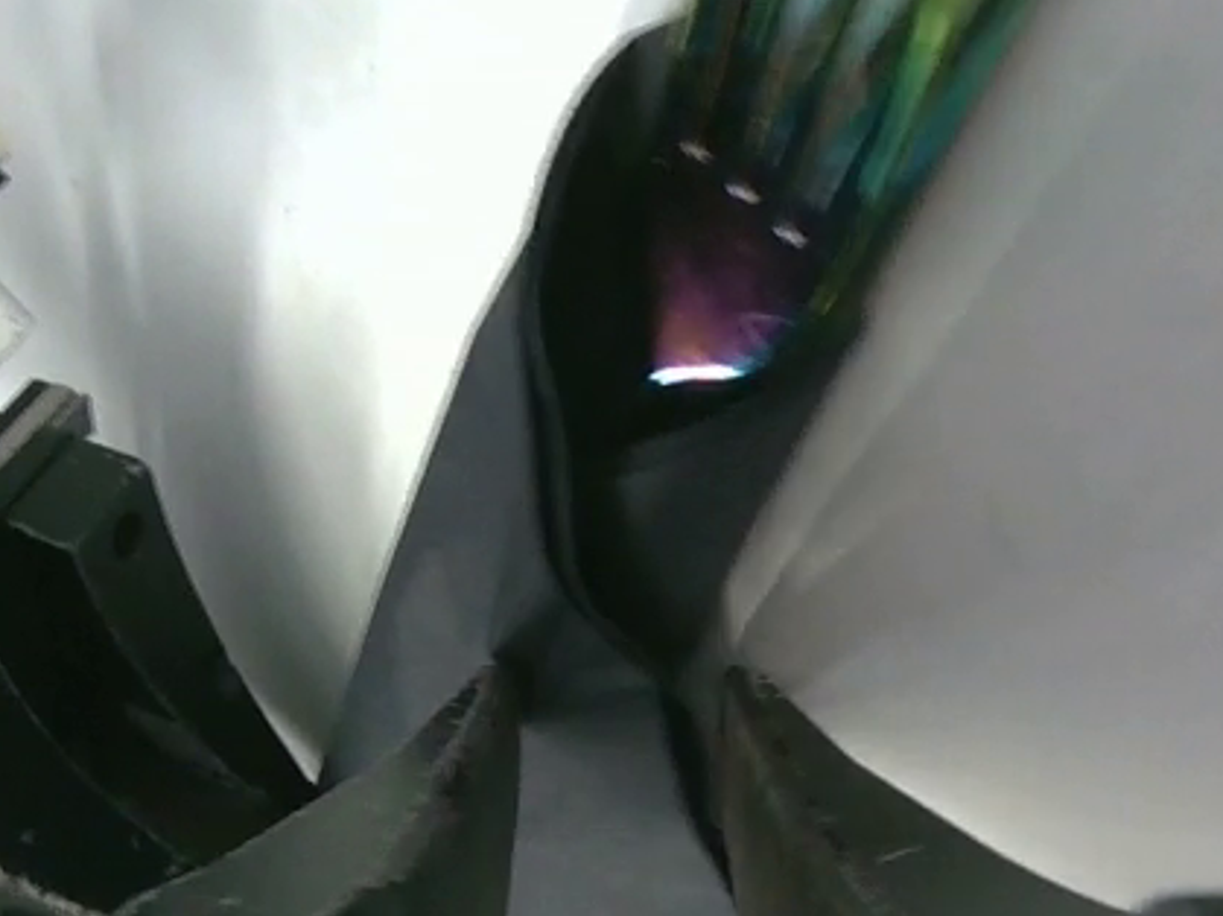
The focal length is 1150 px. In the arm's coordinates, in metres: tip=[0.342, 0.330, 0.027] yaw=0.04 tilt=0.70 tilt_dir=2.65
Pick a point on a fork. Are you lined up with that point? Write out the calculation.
Fork: pixel (821, 94)
Going straight down, the gripper lands at: (626, 679)
Error right in the image: about 0.020 m
Error up in the image: about 0.074 m
Image right, in the arm's axes = (cos(yaw), sin(yaw)) = (cos(0.04), sin(0.04)) = (0.999, 0.040)
Image up, in the arm's axes = (-sin(yaw), cos(yaw)) = (-0.040, 0.999)
Move = error right * image right + error up * image up = 0.020 * (0.999, 0.040) + 0.074 * (-0.040, 0.999) = (0.017, 0.075) m
Target = tip + move = (0.342, 0.330) + (0.017, 0.075) = (0.359, 0.405) m
Distance to move = sqrt(0.017^2 + 0.075^2) = 0.077 m
Lined up (within 0.02 m)? 0.077 >= 0.02, so no
